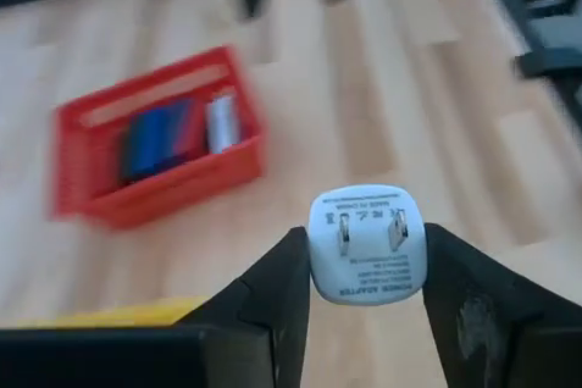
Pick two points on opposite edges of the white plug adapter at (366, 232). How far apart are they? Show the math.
Real size ≈ 3.1 cm
Opposite edges: (361, 184), (374, 305)
Size in the image = sqrt((374 - 361)^2 + (305 - 184)^2) = 122 px
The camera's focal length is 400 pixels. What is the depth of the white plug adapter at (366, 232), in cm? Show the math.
Distance = focal length * real size / size in the image = 400 * 3.1 / 122 = 10.2 cm
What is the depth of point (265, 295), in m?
0.067
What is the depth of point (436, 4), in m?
0.415
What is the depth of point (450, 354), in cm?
8.2
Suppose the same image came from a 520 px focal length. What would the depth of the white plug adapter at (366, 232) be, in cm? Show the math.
Distance = focal length * real size / size in the image = 520 * 3.1 / 122 = 13.2 cm
